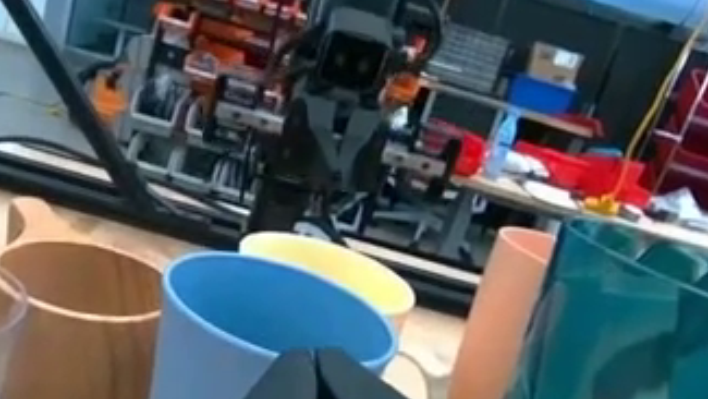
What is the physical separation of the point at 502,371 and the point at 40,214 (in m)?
0.249

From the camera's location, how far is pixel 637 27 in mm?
4324

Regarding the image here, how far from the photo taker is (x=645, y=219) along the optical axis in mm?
2682

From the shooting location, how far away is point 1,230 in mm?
592

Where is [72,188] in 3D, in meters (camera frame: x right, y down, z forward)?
(-0.290, -0.012, 0.697)

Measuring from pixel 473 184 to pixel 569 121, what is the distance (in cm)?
172.8

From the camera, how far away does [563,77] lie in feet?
12.860

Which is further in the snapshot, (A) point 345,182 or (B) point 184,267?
(A) point 345,182

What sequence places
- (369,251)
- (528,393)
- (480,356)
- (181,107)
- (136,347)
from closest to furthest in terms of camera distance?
(528,393)
(136,347)
(480,356)
(369,251)
(181,107)

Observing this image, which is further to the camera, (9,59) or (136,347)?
(9,59)

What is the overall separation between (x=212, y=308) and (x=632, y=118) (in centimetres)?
425.4

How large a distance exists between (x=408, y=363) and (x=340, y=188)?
18.2 cm

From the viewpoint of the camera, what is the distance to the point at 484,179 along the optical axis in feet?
7.838

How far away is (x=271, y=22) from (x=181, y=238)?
1.679m

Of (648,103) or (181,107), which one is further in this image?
(648,103)

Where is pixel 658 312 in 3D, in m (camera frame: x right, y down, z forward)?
(0.084, 0.032, 0.211)

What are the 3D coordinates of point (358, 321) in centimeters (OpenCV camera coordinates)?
(0.1, 4.5, 26.1)

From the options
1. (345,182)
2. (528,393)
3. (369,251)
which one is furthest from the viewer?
(369,251)

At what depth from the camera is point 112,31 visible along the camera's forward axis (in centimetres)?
473.5

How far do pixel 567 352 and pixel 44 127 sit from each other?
402.5 centimetres

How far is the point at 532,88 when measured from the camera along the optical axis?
3.890 m

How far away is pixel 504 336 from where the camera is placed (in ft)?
1.094

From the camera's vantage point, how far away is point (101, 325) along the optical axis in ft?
0.881
